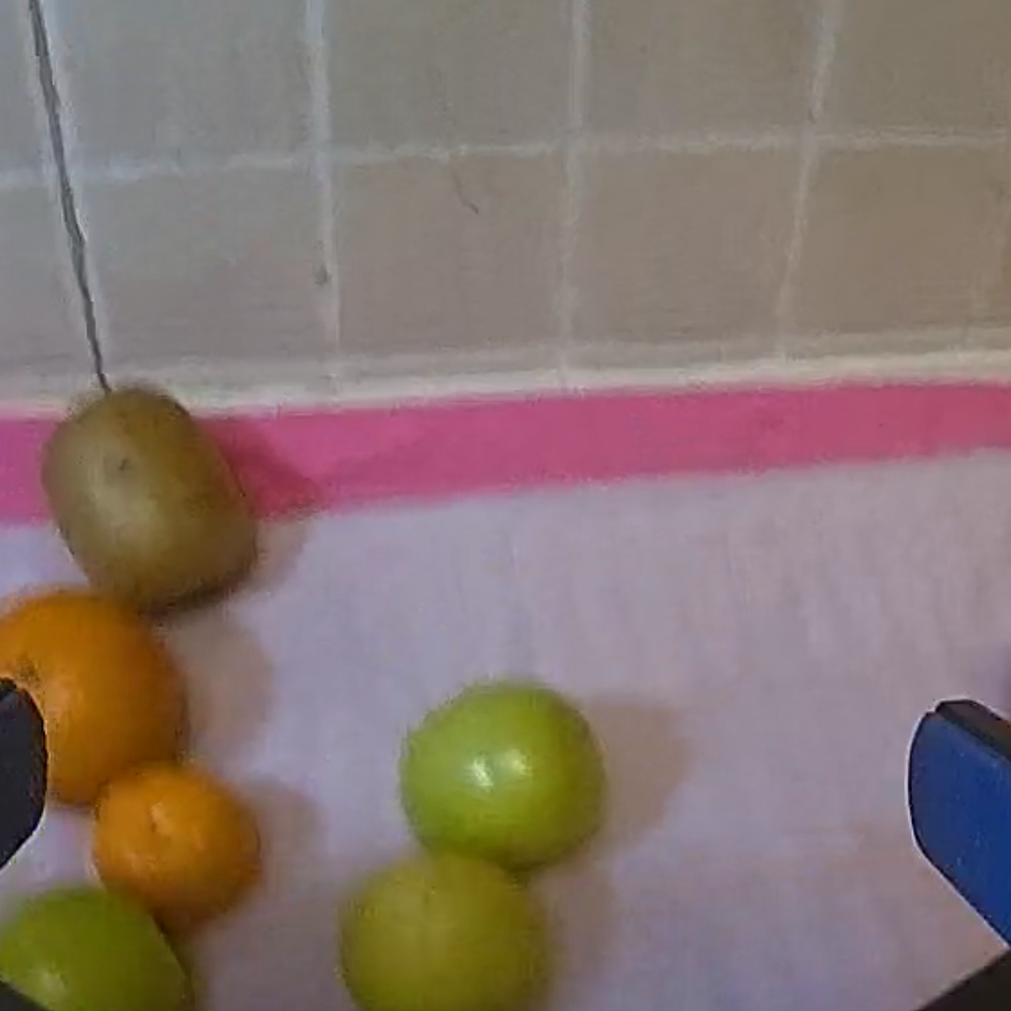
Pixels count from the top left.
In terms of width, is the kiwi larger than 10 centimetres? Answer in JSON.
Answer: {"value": false}
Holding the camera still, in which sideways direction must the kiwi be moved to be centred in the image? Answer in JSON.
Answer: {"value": "right"}
